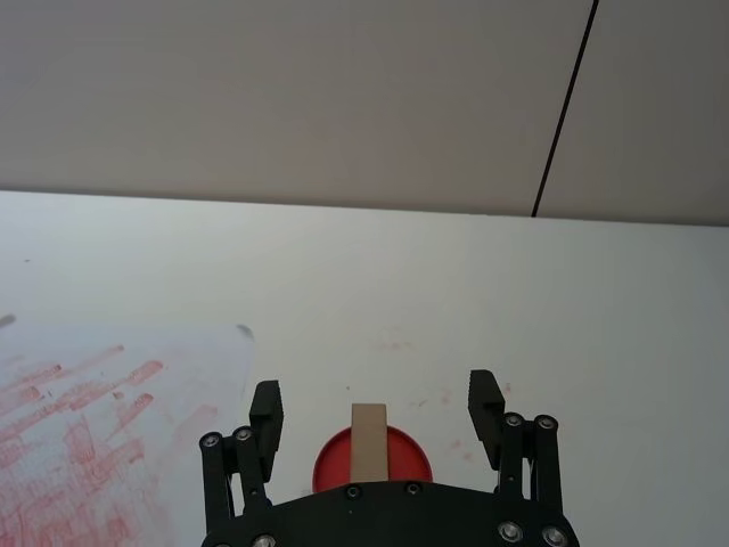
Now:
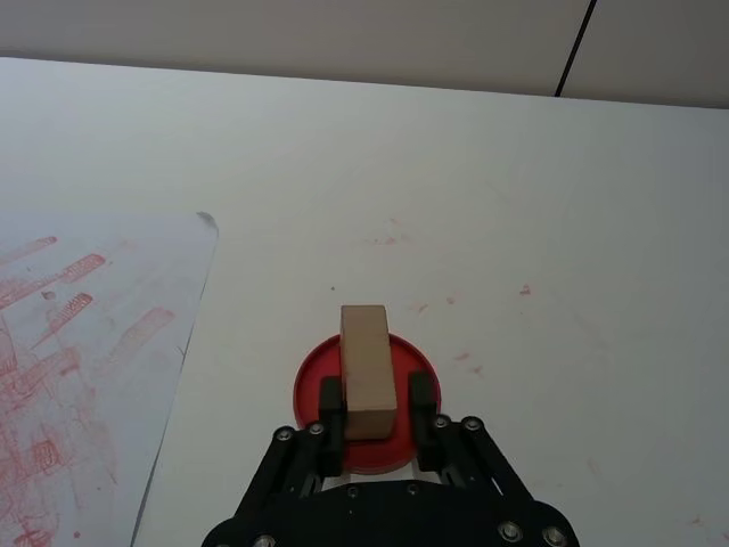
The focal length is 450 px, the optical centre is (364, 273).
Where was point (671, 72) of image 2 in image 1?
[624, 197]
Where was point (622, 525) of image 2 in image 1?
out of view
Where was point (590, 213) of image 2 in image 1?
[561, 318]
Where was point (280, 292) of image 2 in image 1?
[305, 391]
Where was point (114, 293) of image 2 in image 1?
[170, 393]
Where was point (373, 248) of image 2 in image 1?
[380, 353]
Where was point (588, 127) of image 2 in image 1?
[559, 242]
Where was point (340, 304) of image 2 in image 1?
[351, 402]
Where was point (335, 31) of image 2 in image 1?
[347, 171]
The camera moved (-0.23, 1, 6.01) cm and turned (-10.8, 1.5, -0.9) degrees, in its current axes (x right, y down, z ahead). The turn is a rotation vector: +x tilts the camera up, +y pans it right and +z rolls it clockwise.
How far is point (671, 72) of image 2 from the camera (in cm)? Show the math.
Match in image 1: (624, 197)
Lens distortion: small
Corrected for the turn = (624, 197) rotated by (10.8, -1.5, 0.9) degrees = (623, 112)
Disparity in x = 623 − 671 = -48 px
Pixels from centre = 623 − 364 = 259 px
Depth = (focal length × move right − pixels from centre × move ahead) ÷ disparity = (450 × (-0.23) − 259 × 6.01) ÷ (-48) = (-103.5 − 1556.59) ÷ (-48) = -1660.09 ÷ (-48) = 34.6 cm
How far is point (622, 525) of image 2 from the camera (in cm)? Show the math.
Match in image 1: out of view, so can't triangulate
Depth ≈ 17.0 cm
